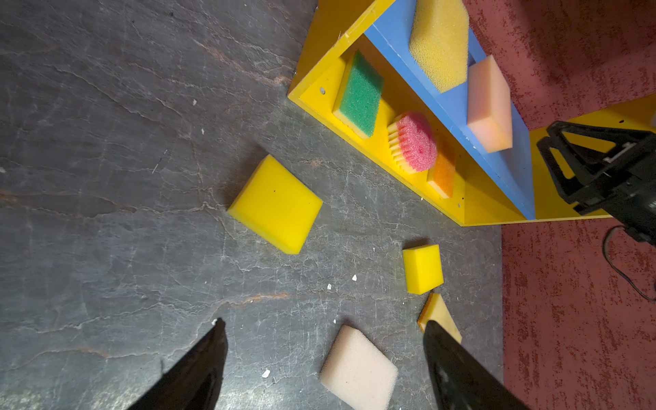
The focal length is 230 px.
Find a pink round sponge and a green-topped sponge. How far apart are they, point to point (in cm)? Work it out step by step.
Pink round sponge: at (413, 146), depth ≈ 39.6 cm
Green-topped sponge: at (358, 96), depth ≈ 35.4 cm
Gap in the image plane ≈ 11.7 cm
Depth gap = 39.6 - 35.4 = 4.2 cm
Total distance = sqrt(gap in the image plane^2 + depth gap^2) = sqrt(11.7^2 + 4.2^2) = 12.4 cm
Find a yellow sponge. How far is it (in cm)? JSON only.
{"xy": [440, 27], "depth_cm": 23.0}
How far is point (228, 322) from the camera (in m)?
0.23
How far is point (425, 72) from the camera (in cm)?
25.2
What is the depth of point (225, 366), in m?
0.23
